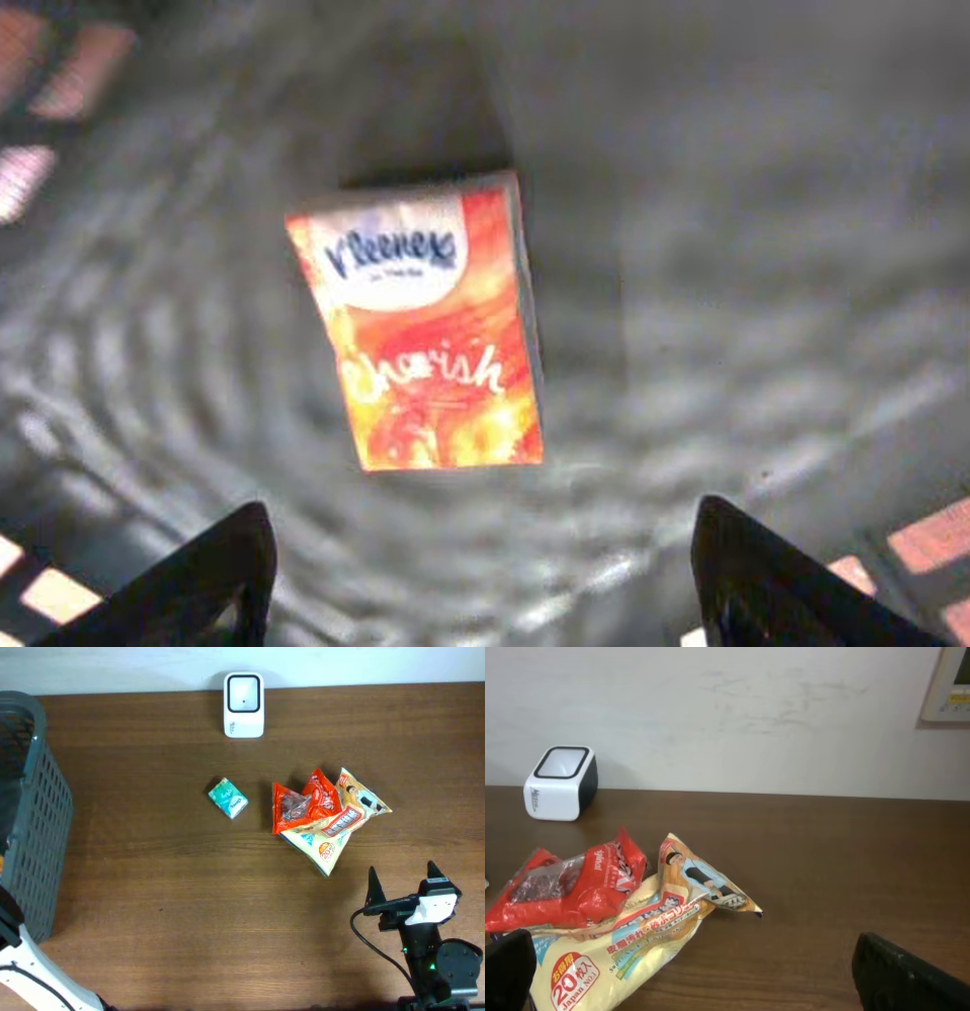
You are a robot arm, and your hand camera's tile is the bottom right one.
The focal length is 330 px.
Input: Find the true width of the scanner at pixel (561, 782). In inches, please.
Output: around 4.6 in
